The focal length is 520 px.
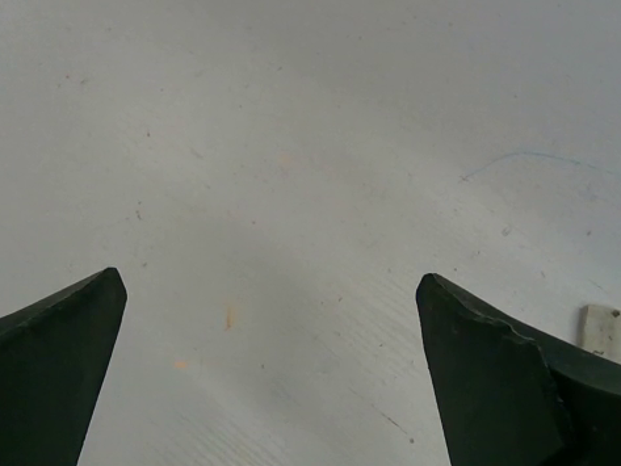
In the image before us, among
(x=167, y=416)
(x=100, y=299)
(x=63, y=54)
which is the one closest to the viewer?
(x=100, y=299)

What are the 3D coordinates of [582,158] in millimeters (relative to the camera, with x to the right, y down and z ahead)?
(166, -46, 319)

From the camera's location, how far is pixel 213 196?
0.324 m

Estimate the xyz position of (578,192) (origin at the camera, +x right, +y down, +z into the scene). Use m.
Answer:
(0.161, -0.024, 0.313)

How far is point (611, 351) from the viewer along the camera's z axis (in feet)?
0.905

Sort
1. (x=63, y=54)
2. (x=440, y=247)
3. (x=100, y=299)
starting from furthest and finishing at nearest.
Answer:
(x=63, y=54) → (x=440, y=247) → (x=100, y=299)

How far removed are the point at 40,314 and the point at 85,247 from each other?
23.0 cm

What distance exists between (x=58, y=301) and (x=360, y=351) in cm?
20.5

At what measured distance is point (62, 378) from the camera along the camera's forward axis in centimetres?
11.0

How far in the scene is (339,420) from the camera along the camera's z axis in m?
0.282

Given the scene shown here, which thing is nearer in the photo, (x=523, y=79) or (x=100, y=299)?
(x=100, y=299)

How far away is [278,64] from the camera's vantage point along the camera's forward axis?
349mm

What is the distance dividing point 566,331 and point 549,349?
0.734 feet

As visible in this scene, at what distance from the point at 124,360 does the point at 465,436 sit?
0.234m

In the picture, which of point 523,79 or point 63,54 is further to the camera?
point 63,54

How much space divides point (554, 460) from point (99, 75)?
1.192 feet

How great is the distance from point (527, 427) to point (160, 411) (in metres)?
0.245

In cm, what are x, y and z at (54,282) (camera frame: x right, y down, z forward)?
(-15.9, 3.1, 31.2)

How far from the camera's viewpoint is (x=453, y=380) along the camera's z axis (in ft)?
0.401

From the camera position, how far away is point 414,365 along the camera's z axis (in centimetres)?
28.9

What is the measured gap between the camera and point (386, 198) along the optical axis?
318 mm

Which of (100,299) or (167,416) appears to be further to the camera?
(167,416)

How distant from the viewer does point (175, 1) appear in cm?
36.9
